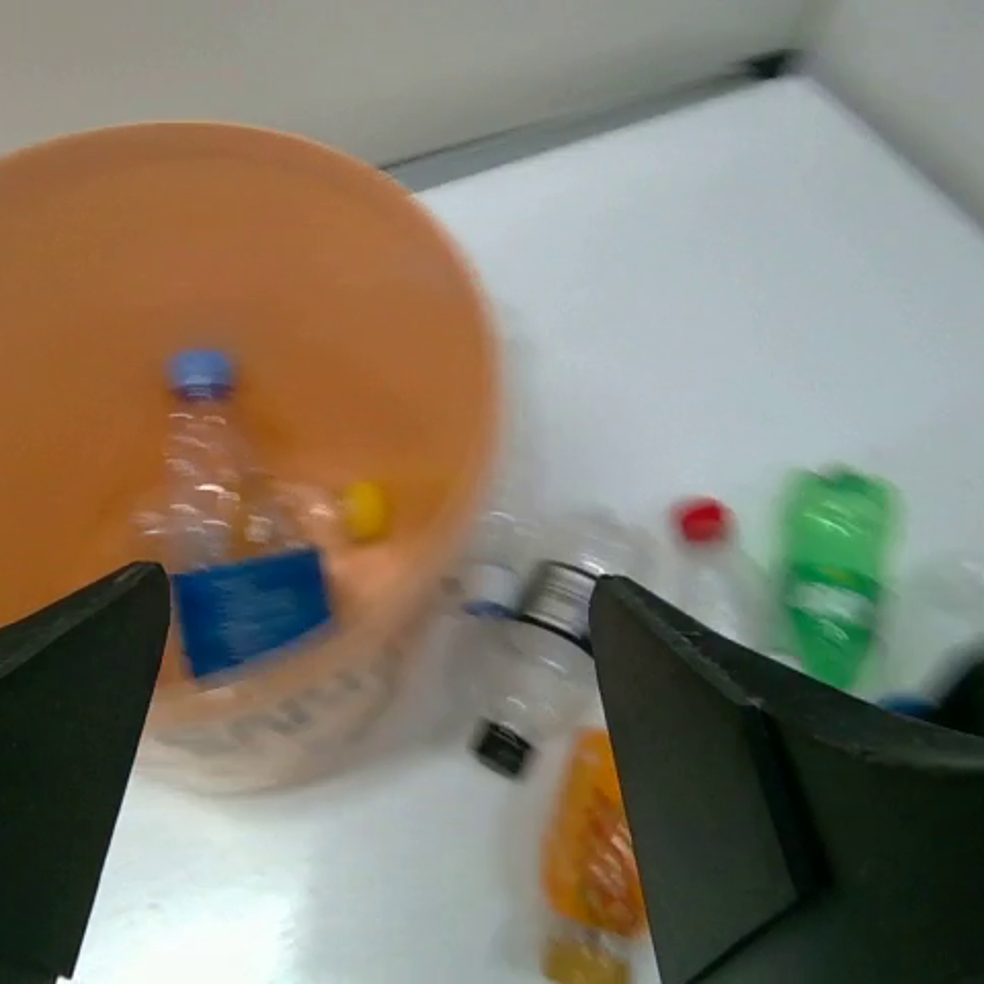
Along the image's horizontal, which way should someone push the white-blue cap @ (199, 374) to move it toward the black cap @ (497, 743), right or left? Return JSON.
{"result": "right"}
If the white-blue cap @ (199, 374) slid straight away from the gripper, which way would it move across this image, right or left? Return JSON.
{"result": "left"}
Rotate this image 180 degrees: would the white-blue cap @ (199, 374) then appear higher than the black cap @ (497, 743)? Return JSON.
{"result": "no"}
